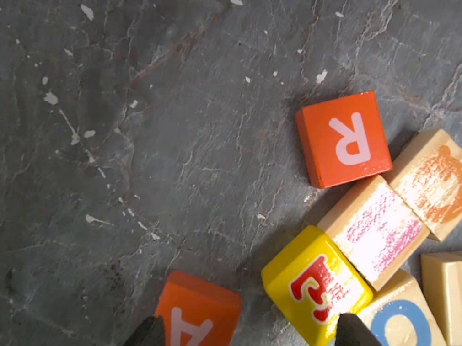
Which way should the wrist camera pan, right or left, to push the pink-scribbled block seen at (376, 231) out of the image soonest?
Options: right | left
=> left
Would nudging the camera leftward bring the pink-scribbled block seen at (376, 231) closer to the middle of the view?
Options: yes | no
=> no
